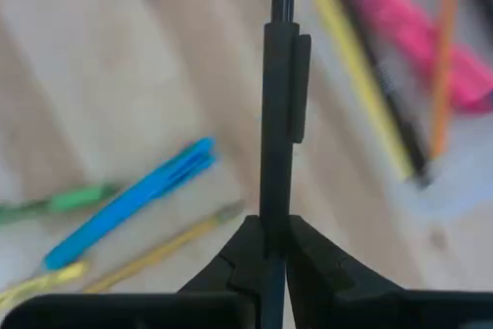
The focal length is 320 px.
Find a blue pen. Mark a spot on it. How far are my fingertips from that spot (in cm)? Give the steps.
Where the fingertips would meet: at (270, 227), depth ≈ 10.9 cm
Blue pen: at (194, 160), depth ≈ 19.9 cm
Ahead = object depth - fingertip depth = 19.9 - 10.9 = 9.0 cm
Right of the fingertips ≈ -3.8 cm
Down from the fingertips ≈ -2.6 cm
Straight-line distance = √(ahead² + right² + down²) = √(9.0² + (-3.8)² + (-2.6)²) = 10.1 cm
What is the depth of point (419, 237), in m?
0.21
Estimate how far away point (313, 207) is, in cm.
20.9
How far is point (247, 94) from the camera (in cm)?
20.5
